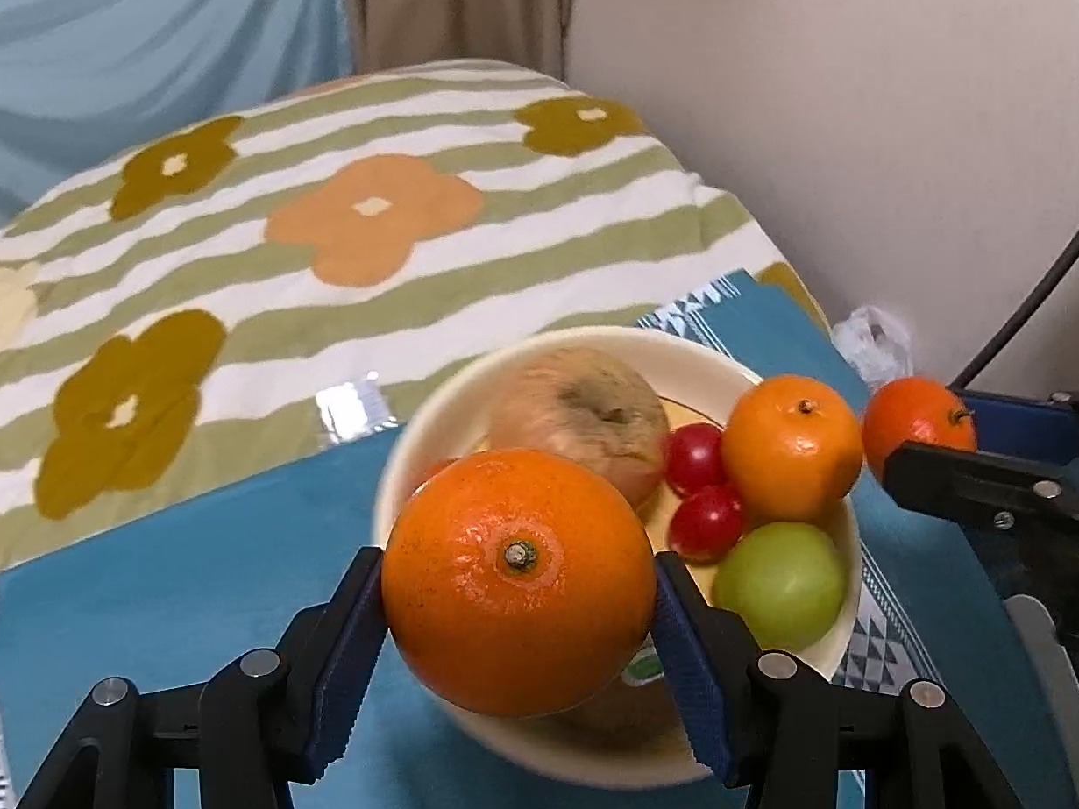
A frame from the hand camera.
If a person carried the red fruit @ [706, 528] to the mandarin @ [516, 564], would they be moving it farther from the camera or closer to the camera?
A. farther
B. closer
B
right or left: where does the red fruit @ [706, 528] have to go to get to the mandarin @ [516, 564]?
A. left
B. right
A
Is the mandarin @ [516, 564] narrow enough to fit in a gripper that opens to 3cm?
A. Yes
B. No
B
